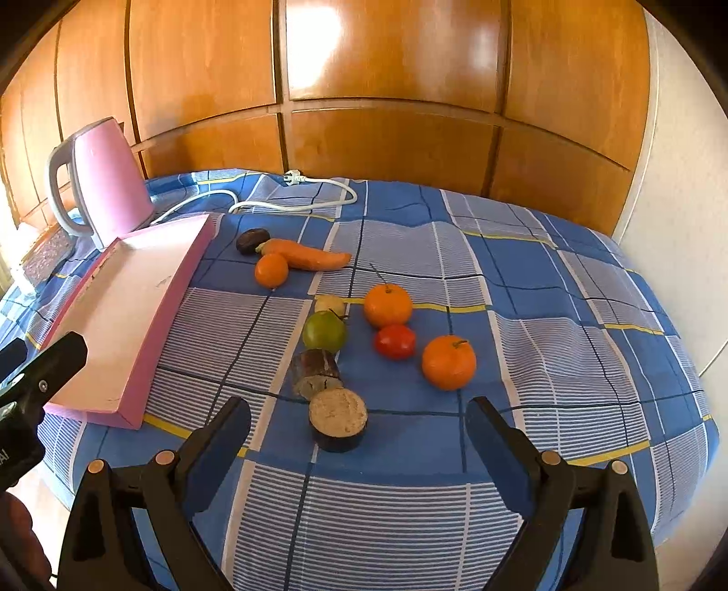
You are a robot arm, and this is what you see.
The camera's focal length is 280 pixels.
* **the spot at [188, 139] camera depth:** 42.1 centimetres
* **lens-to-spot at [474, 362] distance:** 18.0 centimetres
* **distance camera to the spot at [585, 225]:** 46.2 centimetres
